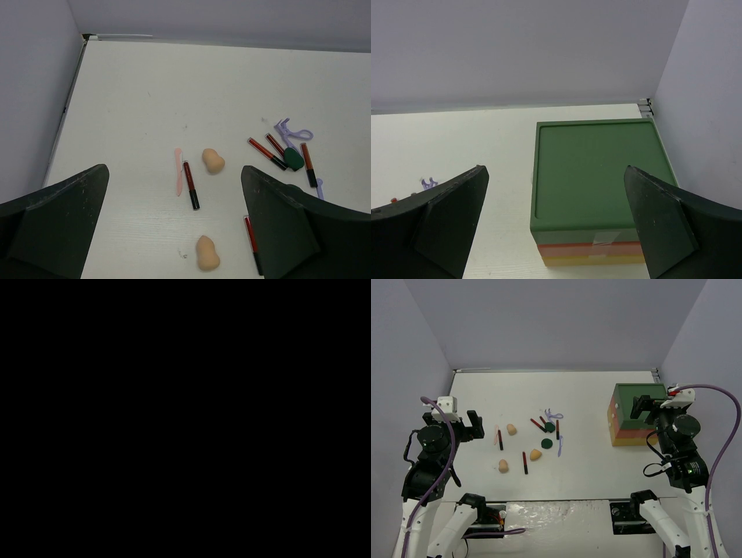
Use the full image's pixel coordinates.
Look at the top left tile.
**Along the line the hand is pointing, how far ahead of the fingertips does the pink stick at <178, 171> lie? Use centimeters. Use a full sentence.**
Along where the gripper points, the separation between its tips and the pink stick at <178, 171> is 18 centimeters.

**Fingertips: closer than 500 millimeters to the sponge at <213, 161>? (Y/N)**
Y

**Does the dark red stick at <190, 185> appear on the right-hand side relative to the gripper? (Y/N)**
Y

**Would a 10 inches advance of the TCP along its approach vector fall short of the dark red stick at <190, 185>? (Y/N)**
N

